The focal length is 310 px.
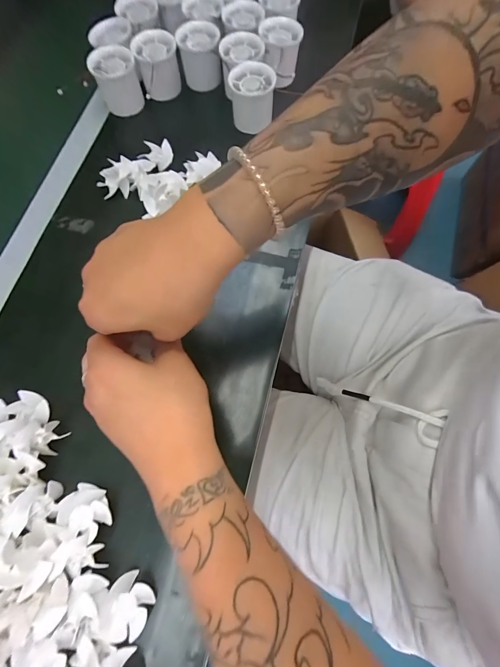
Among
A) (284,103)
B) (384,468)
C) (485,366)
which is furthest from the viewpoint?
(284,103)

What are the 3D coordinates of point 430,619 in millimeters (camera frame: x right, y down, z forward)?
(167, 265, 288)

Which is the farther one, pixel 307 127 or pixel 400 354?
pixel 400 354

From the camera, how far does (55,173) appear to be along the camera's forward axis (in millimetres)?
386

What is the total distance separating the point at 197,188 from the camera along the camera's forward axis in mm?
181

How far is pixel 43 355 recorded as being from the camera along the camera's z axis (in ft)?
1.165

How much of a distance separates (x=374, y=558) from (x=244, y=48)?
61.5cm

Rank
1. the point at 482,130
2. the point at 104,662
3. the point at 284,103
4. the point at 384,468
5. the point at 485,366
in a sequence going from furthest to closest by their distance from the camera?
the point at 284,103, the point at 384,468, the point at 485,366, the point at 104,662, the point at 482,130

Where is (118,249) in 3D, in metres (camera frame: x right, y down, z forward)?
(-0.084, -0.054, 0.199)

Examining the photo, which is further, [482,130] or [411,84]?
[482,130]

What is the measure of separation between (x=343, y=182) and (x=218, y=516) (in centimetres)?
19.8

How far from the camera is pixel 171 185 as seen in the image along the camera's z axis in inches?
14.11

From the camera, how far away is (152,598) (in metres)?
0.252

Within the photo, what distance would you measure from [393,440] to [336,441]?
0.070 metres

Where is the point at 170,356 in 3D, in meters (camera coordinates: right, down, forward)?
(-0.059, 0.017, 0.228)

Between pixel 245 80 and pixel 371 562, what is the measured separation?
56.5 centimetres

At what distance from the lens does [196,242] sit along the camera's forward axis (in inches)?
6.80

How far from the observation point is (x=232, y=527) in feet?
0.551

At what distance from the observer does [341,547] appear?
33.9 centimetres

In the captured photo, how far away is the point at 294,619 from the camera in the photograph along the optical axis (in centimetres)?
15.5

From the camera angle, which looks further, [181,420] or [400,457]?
[400,457]

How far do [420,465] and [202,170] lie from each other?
39.1cm

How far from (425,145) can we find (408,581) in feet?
1.206
